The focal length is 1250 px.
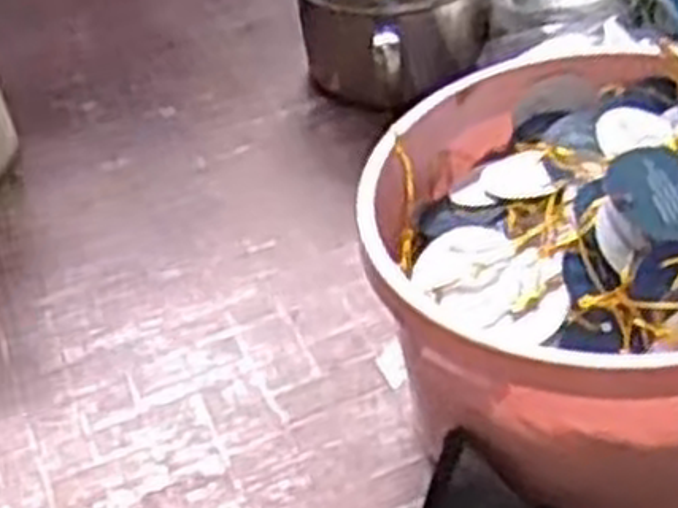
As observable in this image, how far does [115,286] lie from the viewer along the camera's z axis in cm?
74.8

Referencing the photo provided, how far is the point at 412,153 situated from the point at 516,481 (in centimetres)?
16.2

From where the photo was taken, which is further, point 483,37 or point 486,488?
point 483,37

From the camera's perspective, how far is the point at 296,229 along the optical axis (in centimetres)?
76.8

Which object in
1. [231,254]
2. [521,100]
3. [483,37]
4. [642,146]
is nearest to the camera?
[642,146]

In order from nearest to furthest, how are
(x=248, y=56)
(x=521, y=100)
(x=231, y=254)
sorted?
(x=521, y=100) < (x=231, y=254) < (x=248, y=56)

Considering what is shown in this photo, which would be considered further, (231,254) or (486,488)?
(231,254)

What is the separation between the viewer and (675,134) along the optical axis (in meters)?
0.552

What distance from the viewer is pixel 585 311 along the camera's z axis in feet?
1.668

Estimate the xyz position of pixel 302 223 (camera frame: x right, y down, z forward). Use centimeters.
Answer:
(-2.2, -1.9, 77.0)

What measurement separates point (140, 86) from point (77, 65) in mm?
59

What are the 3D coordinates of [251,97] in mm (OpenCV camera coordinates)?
(-61, -110, 888)

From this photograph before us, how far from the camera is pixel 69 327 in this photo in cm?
72.0

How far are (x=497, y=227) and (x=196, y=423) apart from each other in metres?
0.196

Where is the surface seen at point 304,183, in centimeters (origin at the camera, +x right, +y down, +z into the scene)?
(-2.2, -4.5, 80.1)

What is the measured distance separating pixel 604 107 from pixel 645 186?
87 millimetres

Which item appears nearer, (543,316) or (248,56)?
(543,316)

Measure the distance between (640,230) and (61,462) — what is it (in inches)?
12.36

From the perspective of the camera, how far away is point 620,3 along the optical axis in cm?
81.2

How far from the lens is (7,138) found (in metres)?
0.843

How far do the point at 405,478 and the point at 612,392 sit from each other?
155 mm

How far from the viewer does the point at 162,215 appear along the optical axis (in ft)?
2.614

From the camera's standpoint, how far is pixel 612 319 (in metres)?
0.502
